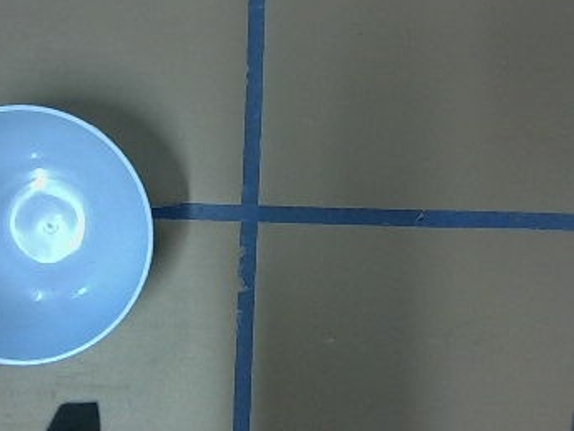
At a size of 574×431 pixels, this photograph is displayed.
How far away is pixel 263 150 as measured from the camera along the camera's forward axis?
1.494 feet

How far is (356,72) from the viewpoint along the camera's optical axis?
454mm

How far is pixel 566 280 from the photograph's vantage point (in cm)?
47.0

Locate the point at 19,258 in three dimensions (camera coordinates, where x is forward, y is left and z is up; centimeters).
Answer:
(44.6, 15.7, -2.5)

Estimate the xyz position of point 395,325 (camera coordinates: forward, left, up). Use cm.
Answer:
(46.7, -6.4, -6.5)

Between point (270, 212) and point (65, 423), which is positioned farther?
point (270, 212)

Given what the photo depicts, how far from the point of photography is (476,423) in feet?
1.558

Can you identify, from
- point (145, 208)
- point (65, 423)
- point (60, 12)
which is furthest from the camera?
point (60, 12)

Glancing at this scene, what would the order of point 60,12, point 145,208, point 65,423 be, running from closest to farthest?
point 65,423, point 145,208, point 60,12

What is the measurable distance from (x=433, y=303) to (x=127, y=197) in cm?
19.1

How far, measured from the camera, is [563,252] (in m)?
0.469

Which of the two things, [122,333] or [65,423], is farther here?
[122,333]

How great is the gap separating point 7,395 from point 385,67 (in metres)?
0.298

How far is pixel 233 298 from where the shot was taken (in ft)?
1.516

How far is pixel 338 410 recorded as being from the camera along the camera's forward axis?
18.50 inches

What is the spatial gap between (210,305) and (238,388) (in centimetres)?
5.2

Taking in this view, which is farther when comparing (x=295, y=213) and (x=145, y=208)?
(x=295, y=213)

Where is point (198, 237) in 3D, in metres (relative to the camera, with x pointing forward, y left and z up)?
(0.459, 0.053, -0.013)

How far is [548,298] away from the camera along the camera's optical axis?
1.544 feet

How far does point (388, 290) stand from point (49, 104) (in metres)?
0.230

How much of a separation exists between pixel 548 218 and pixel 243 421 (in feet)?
0.713

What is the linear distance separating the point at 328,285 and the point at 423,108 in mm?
119

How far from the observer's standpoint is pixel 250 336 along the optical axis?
46.4 centimetres
